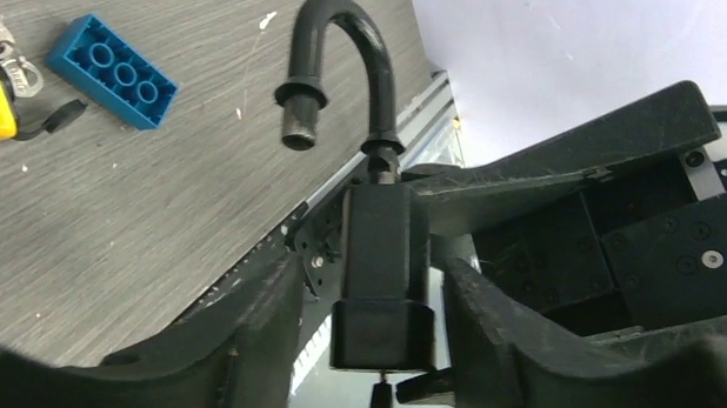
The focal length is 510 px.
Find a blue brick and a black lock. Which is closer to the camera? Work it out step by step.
Blue brick: pixel (112, 64), depth ≈ 29.2 cm
Black lock: pixel (379, 228), depth ≈ 13.1 cm
Compare the depths: 13.1 < 29.2
Closer: black lock
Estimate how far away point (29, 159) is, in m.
0.27
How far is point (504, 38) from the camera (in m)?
0.66
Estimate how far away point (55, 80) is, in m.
0.28
